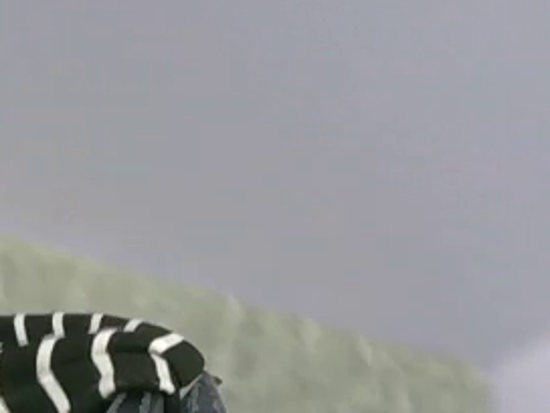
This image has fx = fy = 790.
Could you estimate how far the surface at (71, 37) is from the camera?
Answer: 51.0 cm
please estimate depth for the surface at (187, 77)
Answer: 54.5 cm
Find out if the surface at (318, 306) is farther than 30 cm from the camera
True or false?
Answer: True
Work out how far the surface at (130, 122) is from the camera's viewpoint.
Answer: 57.3 cm
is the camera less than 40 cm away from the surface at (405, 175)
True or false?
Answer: False
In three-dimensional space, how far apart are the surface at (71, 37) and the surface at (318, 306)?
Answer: 39.2 cm
